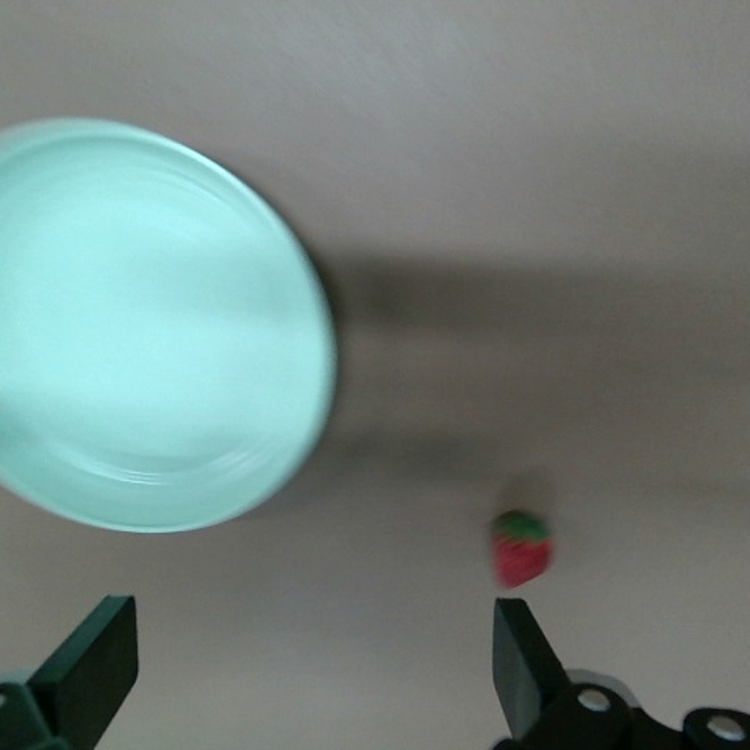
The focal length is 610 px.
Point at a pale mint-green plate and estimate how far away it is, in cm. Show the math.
Pixel: (116, 327)
Opposite edges: (115, 124), (115, 528)
Span in the image = 528 - 124 = 404 px
Physical span ≈ 20.1 cm
Depth = focal length × physical span / span in the image = 610 × 20.1 / 404 = 30.3 cm
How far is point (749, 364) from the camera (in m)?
0.300
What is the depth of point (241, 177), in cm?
28.1
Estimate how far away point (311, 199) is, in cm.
28.3
